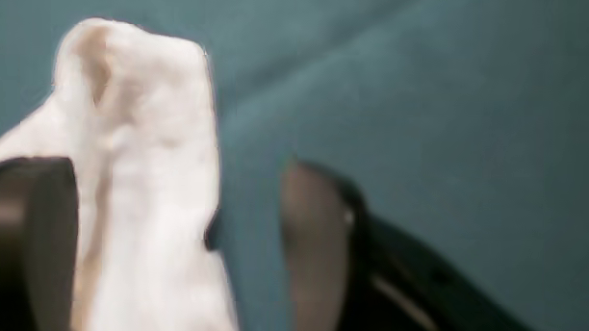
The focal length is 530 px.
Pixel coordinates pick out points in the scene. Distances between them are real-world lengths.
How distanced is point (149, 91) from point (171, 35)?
2.9cm

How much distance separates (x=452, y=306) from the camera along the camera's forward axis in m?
0.073

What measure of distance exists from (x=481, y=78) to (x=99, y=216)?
5.01 inches

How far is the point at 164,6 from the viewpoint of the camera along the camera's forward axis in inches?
8.10

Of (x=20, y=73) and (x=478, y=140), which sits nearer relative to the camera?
(x=478, y=140)

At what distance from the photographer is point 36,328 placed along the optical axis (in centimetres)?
8.1

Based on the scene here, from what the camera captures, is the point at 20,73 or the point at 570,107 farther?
the point at 20,73

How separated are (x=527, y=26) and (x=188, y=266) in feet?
0.386

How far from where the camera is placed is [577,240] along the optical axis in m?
0.148

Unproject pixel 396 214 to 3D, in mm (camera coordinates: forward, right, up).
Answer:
(162, 28, -14)

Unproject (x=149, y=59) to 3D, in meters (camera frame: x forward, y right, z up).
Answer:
(0.183, -0.051, 0.037)

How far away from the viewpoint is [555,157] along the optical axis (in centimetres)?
15.4

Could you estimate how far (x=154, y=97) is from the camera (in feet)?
0.605

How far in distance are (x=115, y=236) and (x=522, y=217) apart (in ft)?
0.402

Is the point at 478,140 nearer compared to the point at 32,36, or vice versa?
the point at 478,140

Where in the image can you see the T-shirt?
[145,120]

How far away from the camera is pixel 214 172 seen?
179mm

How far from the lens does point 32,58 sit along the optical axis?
0.229 metres
